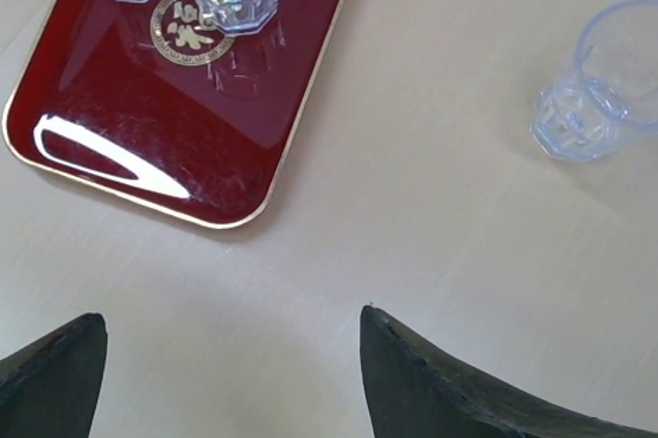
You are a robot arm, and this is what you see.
With 40 centimetres more along my pointing direction, would I still be short of the tray @ (121, 109)?
No.
Does the tray @ (121, 109) lie left or right of the jaws?
Left.
